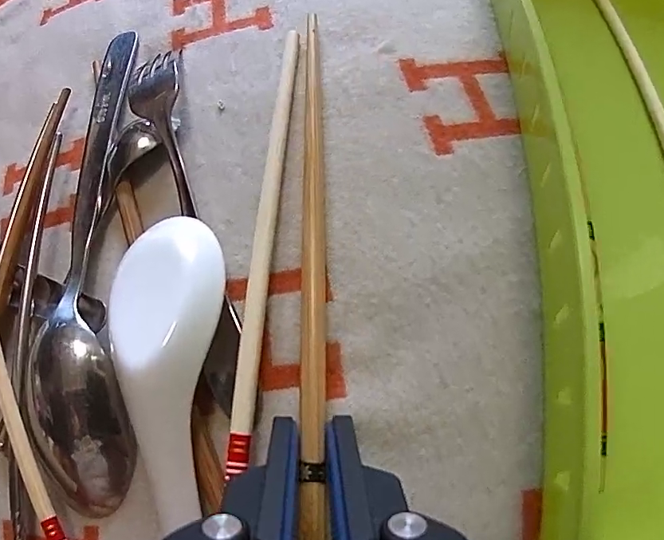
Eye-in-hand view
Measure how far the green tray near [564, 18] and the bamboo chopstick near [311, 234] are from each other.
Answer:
Roughly 0.141 m
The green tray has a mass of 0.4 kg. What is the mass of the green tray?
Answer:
0.4 kg
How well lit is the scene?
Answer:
Brightly and clearly lit
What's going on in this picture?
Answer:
A gripper is at one of several chopsticks lying on a pale cloth with orange-red H shapes, with metal cutlery and a white spoon to the left and a bright green tray to the right.
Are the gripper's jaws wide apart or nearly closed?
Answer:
They are nearly closed, with a chopstick between them.
